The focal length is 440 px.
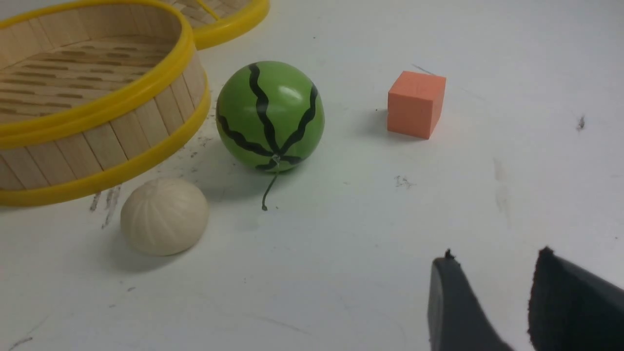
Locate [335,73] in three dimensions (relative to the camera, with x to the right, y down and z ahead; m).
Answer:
(0.013, -0.103, 0.414)

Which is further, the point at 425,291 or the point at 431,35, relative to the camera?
the point at 431,35

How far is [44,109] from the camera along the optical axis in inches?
14.59

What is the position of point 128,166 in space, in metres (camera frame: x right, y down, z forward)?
(-0.142, -0.013, 0.328)

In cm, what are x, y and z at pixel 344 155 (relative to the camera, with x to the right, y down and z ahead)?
(1.8, -2.1, 32.9)

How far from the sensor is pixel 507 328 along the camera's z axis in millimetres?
222

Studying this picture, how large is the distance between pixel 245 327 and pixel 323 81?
9.67 inches

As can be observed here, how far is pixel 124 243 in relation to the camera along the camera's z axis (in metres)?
0.288

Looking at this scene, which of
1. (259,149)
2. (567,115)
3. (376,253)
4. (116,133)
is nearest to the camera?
(376,253)

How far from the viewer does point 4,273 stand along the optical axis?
279mm

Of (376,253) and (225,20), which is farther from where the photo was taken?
(225,20)

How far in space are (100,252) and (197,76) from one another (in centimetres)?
16.0

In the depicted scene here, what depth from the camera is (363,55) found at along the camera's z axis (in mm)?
434

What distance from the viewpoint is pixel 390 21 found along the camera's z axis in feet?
1.585

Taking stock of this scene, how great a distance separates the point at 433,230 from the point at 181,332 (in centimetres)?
15.6

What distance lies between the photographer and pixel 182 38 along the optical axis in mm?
351

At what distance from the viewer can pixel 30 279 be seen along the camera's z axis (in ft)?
0.897

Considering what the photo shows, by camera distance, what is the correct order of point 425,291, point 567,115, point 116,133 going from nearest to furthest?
point 425,291, point 116,133, point 567,115

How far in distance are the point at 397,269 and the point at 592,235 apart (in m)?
0.115

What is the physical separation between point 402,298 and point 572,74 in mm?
268

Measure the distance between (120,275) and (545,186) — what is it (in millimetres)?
273

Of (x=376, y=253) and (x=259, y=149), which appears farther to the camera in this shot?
(x=259, y=149)

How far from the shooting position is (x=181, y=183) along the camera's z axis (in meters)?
0.278
